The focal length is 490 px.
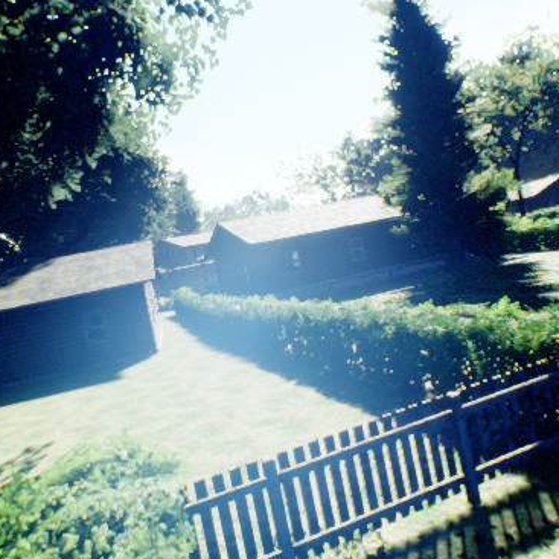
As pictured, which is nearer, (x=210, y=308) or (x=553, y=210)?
(x=210, y=308)

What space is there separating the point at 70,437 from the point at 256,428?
5241 mm

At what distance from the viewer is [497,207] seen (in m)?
34.5

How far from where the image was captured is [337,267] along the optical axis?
34317 millimetres

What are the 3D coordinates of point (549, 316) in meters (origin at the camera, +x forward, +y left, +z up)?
(7.96, -4.18, -0.56)

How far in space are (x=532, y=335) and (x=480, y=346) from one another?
102 cm

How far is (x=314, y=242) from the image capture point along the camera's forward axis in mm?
33708

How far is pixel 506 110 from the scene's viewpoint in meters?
57.9

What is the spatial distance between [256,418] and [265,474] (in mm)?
5906

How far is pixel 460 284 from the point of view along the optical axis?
87.9 ft

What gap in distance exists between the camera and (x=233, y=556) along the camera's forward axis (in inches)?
205

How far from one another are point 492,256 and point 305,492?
3074 cm

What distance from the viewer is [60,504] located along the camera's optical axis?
4063 millimetres

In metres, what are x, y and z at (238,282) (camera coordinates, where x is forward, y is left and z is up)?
(36.46, 3.19, -0.19)

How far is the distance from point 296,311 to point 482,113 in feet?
178

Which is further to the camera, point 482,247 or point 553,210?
point 553,210

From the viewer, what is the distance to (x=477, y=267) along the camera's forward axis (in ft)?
111

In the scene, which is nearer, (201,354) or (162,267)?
(201,354)

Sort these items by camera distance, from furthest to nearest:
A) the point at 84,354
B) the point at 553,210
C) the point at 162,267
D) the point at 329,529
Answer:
the point at 162,267, the point at 553,210, the point at 84,354, the point at 329,529

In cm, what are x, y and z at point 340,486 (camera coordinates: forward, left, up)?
(570, -67, -235)

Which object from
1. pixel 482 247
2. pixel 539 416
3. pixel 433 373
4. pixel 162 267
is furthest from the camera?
pixel 162 267

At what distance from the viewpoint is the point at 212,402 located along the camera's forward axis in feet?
42.7

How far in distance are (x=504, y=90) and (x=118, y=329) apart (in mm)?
47982
